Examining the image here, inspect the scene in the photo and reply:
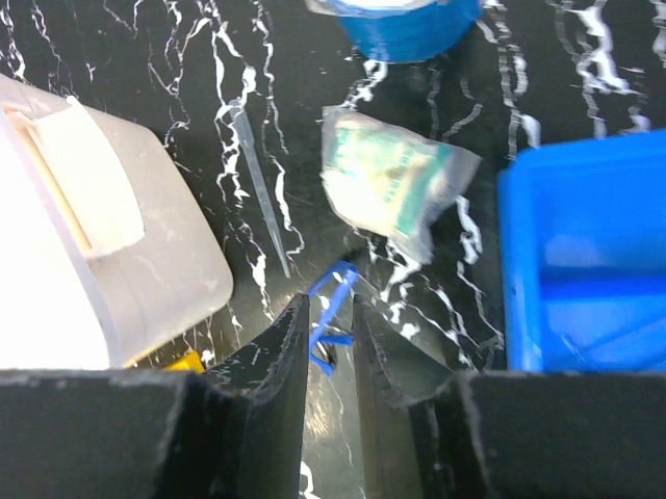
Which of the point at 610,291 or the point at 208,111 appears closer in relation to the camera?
the point at 610,291

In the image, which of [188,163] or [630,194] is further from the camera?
[188,163]

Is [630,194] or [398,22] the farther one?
[630,194]

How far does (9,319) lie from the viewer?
1.401 ft

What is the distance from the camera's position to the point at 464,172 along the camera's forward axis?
298 mm

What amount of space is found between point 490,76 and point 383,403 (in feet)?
0.937

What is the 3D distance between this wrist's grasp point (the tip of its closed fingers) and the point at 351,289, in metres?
0.191

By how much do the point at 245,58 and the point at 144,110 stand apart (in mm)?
107

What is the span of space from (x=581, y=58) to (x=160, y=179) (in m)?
0.329

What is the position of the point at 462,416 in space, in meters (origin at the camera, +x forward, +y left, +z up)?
(0.043, -0.013, -0.017)

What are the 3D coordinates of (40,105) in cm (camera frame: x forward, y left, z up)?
(22.9, 16.9, 8.5)

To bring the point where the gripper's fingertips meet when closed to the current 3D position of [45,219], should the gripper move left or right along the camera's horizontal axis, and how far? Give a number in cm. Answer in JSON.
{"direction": "left", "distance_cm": 13.6}

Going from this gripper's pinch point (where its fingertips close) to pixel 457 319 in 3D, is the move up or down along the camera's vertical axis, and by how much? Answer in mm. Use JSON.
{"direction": "down", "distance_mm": 33}

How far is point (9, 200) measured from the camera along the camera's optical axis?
1.266ft

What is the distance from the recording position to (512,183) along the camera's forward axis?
0.731 ft

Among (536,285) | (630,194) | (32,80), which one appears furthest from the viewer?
(32,80)

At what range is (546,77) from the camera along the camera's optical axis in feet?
0.940

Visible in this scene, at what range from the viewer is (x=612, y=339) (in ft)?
0.964

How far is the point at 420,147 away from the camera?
28.9 cm

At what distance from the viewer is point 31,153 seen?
0.664ft

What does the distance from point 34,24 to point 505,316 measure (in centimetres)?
49.6

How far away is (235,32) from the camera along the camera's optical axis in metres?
0.336

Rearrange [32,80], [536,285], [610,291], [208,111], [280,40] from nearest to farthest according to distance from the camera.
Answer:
[536,285] → [610,291] → [280,40] → [208,111] → [32,80]

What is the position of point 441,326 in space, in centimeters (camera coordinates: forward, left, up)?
(32.6, -8.4, -5.8)

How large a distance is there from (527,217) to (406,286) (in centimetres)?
12.6

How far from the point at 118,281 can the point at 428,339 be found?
0.750 ft

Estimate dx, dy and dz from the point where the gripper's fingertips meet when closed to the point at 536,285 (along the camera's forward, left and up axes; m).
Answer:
(0.077, -0.113, 0.002)
